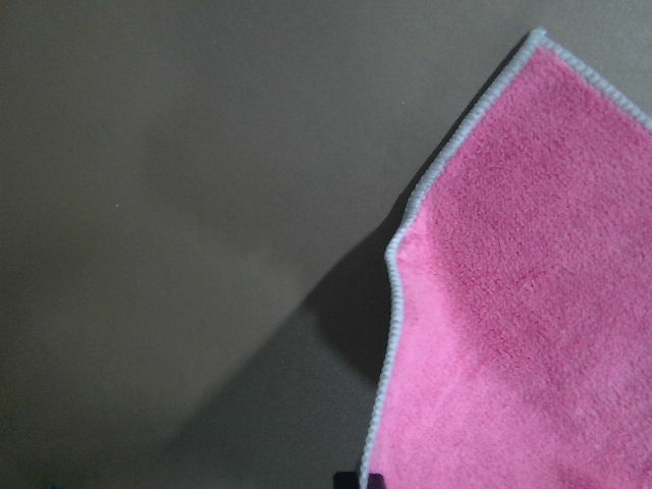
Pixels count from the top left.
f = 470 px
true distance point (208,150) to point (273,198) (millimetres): 38
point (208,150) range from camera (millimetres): 222
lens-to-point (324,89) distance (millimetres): 217
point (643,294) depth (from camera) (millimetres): 224
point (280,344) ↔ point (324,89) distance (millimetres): 125
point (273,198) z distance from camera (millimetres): 225
